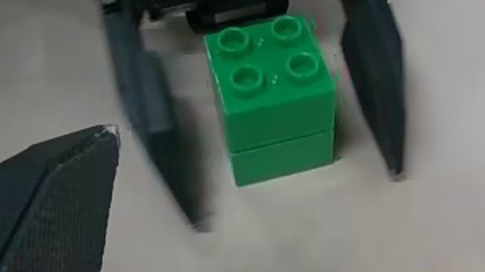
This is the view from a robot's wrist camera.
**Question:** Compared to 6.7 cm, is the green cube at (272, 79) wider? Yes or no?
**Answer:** No.

